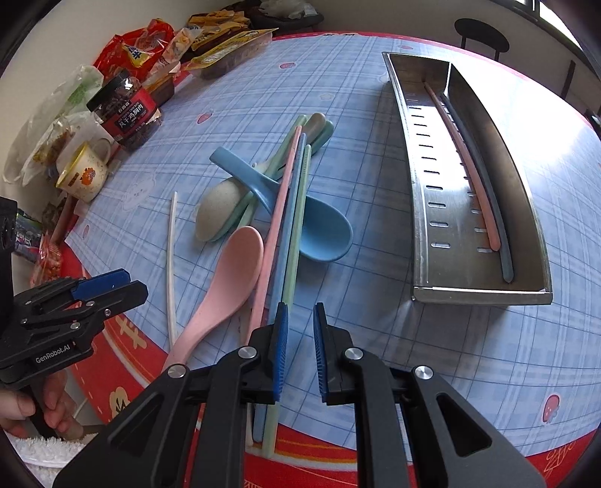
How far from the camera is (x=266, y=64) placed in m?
0.314

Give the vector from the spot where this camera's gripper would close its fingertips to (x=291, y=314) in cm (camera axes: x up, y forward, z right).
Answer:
(-0.5, 1.6, -0.6)

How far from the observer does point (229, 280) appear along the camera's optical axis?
0.143 meters

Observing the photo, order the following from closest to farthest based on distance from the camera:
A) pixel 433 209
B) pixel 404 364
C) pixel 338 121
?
pixel 404 364, pixel 433 209, pixel 338 121

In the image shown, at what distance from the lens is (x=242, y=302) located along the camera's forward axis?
136 millimetres

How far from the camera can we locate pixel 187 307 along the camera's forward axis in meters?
0.166

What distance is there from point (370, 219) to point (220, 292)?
0.377ft

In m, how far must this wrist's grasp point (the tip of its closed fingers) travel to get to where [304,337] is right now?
0.021

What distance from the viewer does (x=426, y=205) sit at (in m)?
0.150

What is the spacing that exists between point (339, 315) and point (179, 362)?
0.368 ft

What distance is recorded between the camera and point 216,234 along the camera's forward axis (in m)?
0.171

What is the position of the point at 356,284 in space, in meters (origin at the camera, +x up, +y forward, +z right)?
(-0.022, 0.144, 0.037)

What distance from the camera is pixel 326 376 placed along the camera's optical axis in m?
0.070

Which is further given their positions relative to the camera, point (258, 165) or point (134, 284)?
point (258, 165)

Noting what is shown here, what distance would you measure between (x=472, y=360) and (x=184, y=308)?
21.4 centimetres

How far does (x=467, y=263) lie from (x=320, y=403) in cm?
13.3

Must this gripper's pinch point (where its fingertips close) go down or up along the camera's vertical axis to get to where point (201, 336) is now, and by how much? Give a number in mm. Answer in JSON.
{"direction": "down", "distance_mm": 20}

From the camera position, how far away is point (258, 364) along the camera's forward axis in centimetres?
7.4

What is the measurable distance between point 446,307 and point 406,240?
0.175 ft

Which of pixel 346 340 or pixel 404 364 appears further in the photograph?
pixel 404 364

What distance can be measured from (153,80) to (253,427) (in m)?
0.828

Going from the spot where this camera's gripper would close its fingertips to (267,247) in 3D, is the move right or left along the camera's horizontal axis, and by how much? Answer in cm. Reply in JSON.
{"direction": "left", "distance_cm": 2.0}

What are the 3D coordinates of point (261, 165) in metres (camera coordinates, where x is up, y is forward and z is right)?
(0.069, 0.180, -0.030)

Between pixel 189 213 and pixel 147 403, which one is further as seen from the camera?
pixel 189 213

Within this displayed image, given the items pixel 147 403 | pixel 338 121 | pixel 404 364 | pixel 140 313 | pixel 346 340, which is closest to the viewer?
pixel 147 403

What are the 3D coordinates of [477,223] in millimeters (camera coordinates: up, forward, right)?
(20, 135, 135)

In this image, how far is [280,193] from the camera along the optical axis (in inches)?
6.05
